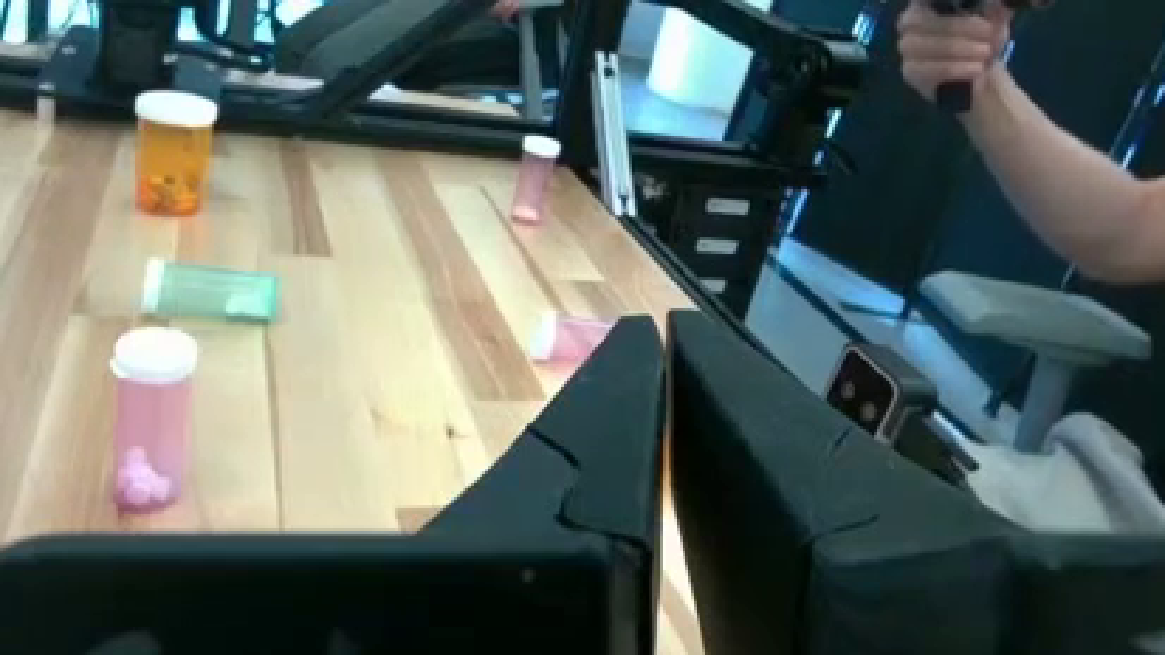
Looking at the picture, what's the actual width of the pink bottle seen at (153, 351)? Around 0.023 metres
